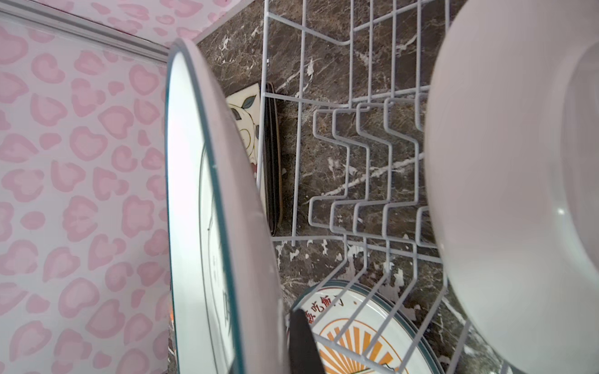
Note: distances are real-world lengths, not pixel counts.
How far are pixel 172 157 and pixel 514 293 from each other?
0.181m

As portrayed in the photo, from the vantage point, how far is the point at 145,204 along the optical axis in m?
0.708

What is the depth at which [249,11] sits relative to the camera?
0.511 metres

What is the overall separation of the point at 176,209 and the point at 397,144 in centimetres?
23.6

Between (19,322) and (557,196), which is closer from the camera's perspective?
(557,196)

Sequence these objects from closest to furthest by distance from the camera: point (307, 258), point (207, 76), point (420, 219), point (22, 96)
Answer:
point (207, 76) < point (420, 219) < point (307, 258) < point (22, 96)

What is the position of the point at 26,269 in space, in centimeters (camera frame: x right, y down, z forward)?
(-51.7, 14.4, 54.6)

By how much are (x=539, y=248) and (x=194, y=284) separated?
175 mm

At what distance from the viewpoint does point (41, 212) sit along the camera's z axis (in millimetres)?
561

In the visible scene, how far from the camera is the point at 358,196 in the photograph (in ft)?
1.199

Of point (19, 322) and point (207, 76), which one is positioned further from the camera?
point (19, 322)

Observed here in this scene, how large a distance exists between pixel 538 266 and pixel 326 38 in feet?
1.059

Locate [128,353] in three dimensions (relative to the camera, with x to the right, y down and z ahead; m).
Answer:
(-0.383, 0.344, 0.681)

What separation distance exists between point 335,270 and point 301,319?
29.1 cm

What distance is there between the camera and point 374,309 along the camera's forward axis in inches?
13.01

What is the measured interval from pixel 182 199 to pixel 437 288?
24.9cm

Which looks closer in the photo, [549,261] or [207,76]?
[207,76]

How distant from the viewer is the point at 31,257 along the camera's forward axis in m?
0.551

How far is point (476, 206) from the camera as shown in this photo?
129 mm

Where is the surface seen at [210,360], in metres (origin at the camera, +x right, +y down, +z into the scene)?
(-0.050, 0.088, 0.172)

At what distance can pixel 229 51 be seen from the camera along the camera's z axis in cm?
54.8

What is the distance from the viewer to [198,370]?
0.182 meters

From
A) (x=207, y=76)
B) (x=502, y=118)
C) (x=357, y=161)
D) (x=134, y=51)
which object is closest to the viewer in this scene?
(x=207, y=76)
